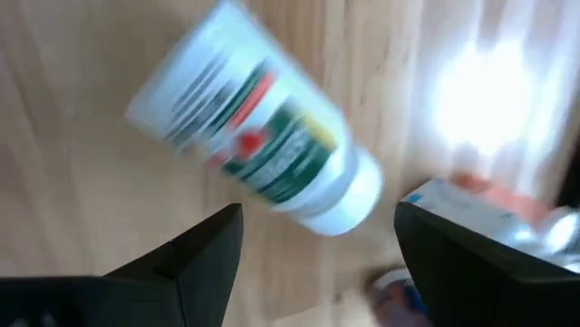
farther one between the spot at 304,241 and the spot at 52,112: spot at 304,241
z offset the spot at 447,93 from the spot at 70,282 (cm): 14.6
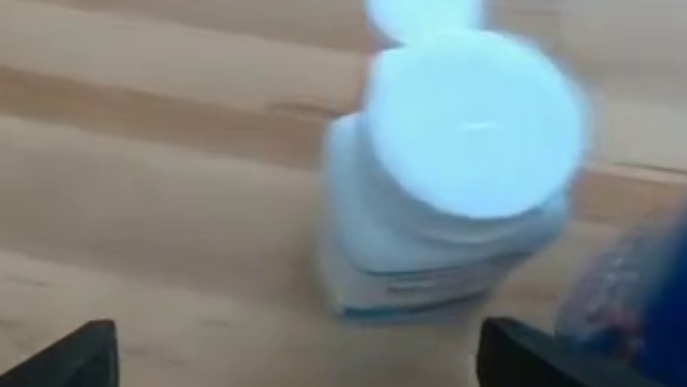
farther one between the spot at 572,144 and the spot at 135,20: spot at 135,20
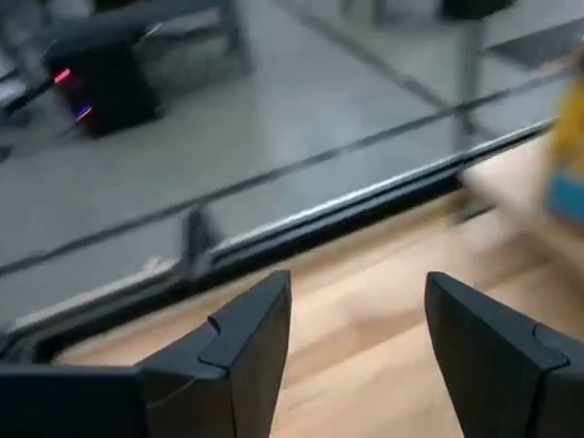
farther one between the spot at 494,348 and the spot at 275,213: spot at 275,213
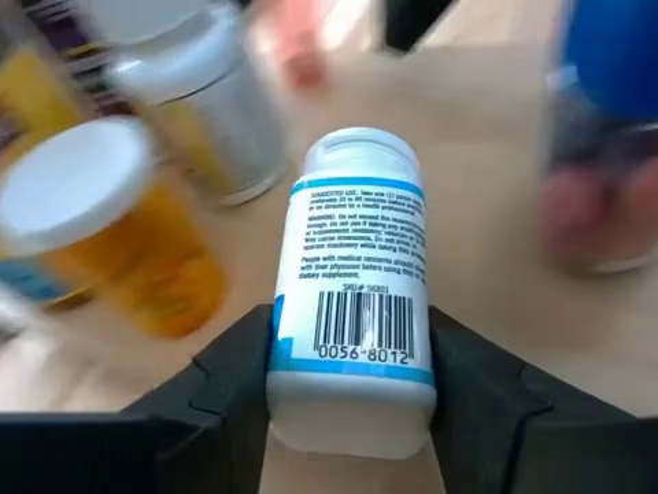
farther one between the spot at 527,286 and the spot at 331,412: spot at 527,286
